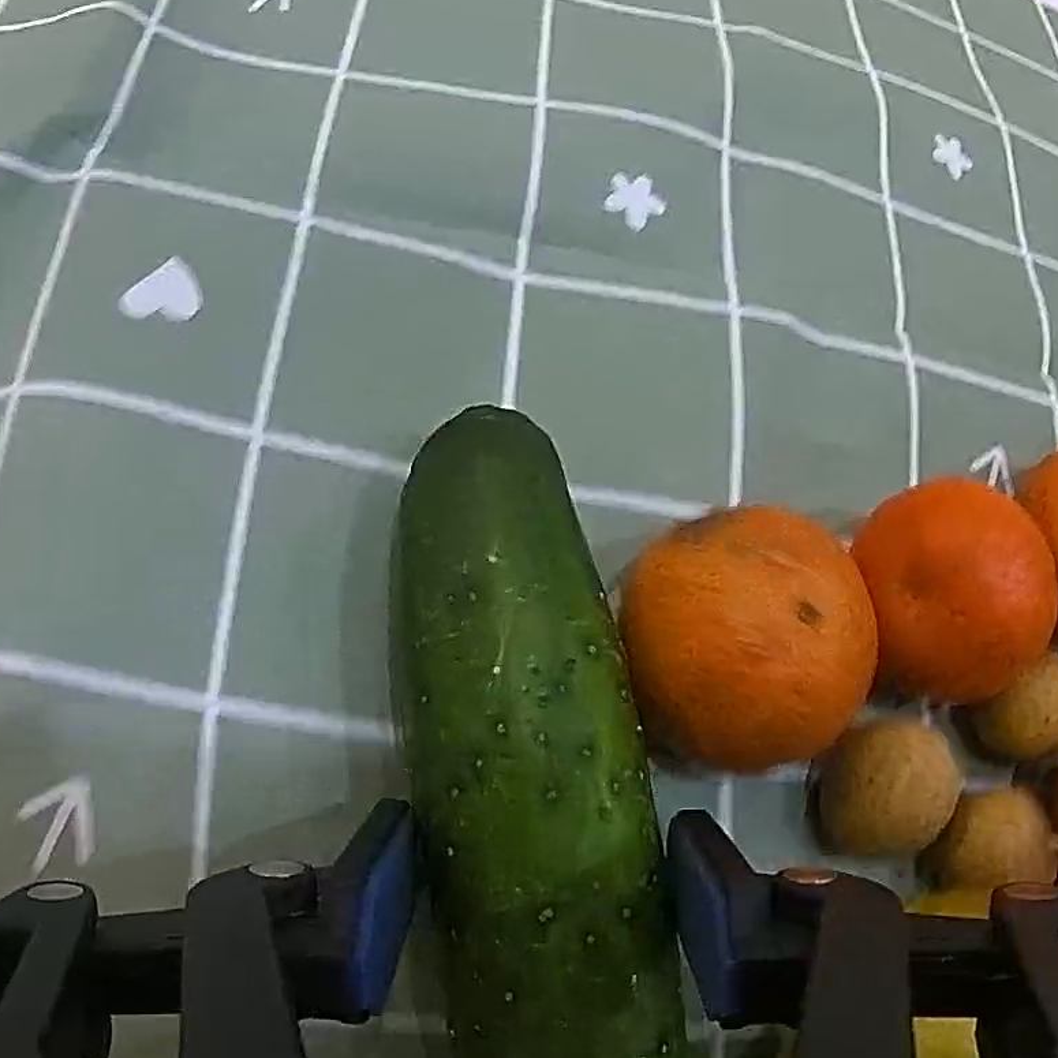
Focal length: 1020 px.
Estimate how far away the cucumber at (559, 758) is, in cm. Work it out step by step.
Actual size ≈ 3.4 cm
Endpoints: (410, 782), (644, 745)
Size in the image = √((644 - 410)² + (782 - 745)²) = 237 px
Depth = focal length · actual size / size in the image = 1020 · 3.4 / 237 = 14.6 cm
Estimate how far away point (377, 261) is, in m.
0.198
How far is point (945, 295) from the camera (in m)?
0.238
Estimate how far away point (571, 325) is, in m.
0.206
